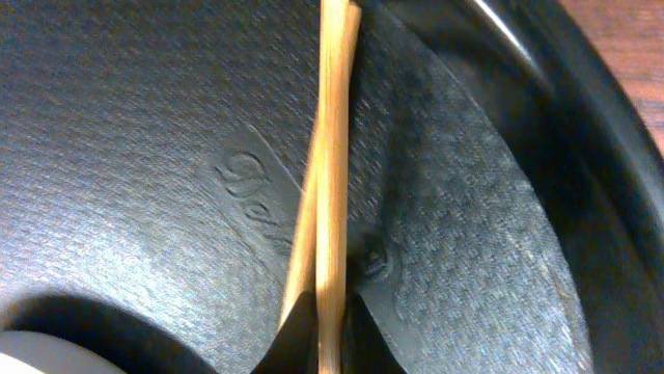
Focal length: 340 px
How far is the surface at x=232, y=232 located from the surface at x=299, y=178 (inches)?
1.2

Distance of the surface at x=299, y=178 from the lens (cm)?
9.5

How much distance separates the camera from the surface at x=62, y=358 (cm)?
12.8

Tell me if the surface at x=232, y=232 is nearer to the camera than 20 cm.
yes

